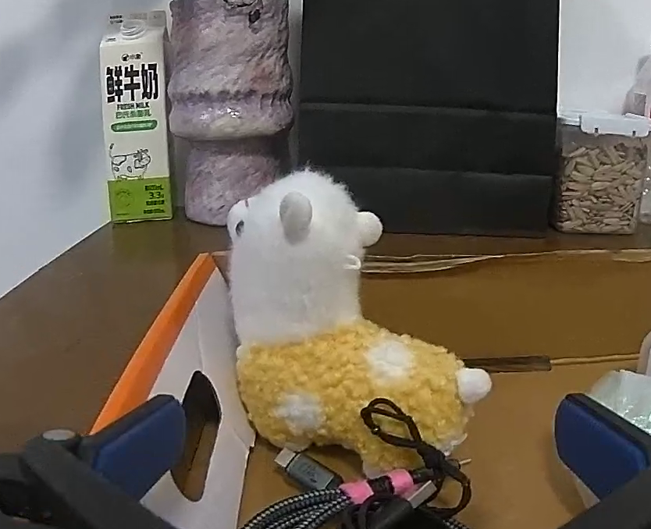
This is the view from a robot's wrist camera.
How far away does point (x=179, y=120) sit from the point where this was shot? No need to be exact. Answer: 23 inches.
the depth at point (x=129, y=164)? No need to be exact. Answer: 24 inches.
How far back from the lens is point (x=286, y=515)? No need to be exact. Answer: 8 inches.
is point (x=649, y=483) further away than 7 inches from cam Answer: No.
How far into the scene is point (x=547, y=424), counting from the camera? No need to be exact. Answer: 11 inches.
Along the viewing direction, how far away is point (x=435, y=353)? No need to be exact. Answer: 9 inches.
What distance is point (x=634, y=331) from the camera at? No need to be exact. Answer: 12 inches.
